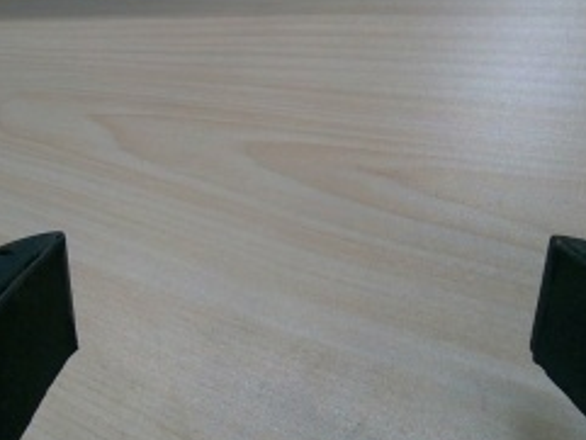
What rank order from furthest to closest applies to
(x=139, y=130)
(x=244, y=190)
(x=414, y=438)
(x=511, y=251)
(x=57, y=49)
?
(x=57, y=49), (x=139, y=130), (x=244, y=190), (x=511, y=251), (x=414, y=438)

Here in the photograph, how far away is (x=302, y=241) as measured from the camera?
15.9 centimetres

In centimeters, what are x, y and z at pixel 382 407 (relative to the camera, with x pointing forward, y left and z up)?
(12.2, -2.0, -4.3)

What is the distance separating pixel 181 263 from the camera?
16.3cm

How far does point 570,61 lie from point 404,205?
0.267ft

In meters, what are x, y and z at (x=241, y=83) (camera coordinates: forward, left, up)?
(0.222, 0.022, 0.057)

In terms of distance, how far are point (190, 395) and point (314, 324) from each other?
3.7 centimetres

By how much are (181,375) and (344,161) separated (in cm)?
8.6

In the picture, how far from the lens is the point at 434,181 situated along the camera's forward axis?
16.3 centimetres

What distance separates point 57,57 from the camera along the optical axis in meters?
0.284

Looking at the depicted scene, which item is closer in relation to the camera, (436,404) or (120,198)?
(436,404)

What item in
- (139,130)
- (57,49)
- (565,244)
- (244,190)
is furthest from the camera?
(57,49)

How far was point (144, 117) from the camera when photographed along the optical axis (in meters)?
0.222

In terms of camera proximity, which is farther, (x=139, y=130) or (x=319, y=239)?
(x=139, y=130)

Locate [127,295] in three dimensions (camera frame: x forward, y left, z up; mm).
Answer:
(160, 51, -23)

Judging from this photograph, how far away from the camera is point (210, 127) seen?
0.206 meters

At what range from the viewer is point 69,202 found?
0.196 metres

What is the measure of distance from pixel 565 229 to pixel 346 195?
0.197 feet

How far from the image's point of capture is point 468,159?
0.165 m

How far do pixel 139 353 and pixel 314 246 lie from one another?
5.8 cm

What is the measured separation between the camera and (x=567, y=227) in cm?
14.3

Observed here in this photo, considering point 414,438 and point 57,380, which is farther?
point 57,380

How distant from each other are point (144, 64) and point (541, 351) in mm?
216
